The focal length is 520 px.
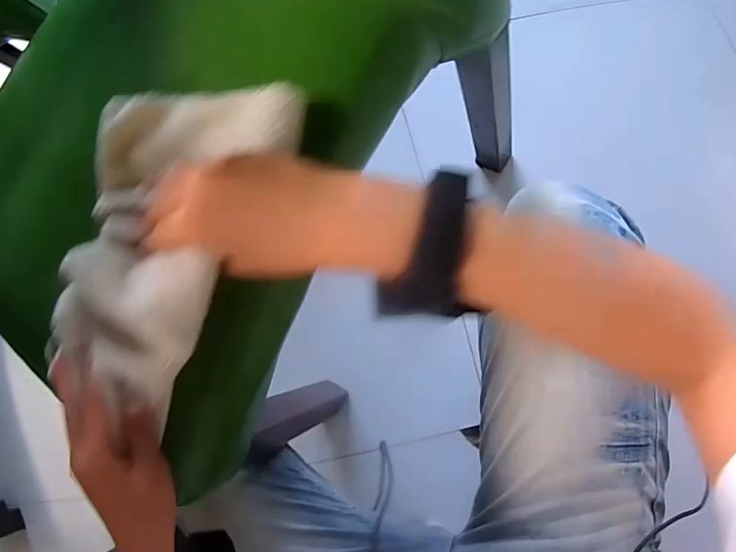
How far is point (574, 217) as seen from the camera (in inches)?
15.68

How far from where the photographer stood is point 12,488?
3.100 feet

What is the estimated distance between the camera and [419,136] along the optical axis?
2.486ft

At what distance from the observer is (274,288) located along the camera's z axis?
34.2cm

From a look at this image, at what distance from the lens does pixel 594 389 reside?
368 mm

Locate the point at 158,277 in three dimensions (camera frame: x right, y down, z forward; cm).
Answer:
(-11.8, -0.1, 27.4)

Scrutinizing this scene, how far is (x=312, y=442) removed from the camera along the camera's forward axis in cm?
75.3

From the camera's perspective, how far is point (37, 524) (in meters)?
0.935

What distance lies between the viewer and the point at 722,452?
20.7cm

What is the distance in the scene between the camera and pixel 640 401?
1.200ft
